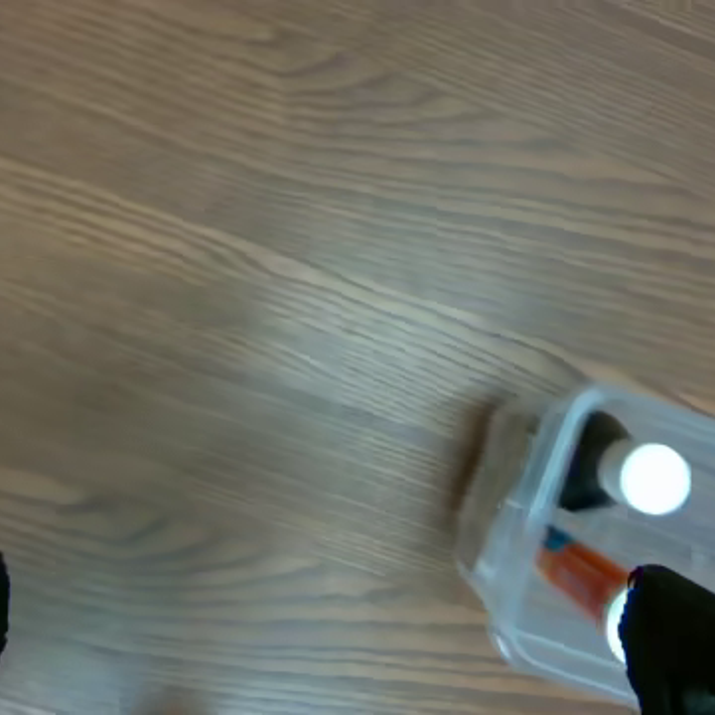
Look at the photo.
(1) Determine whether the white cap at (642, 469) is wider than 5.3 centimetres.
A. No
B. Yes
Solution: A
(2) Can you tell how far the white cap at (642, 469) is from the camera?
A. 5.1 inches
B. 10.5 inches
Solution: B
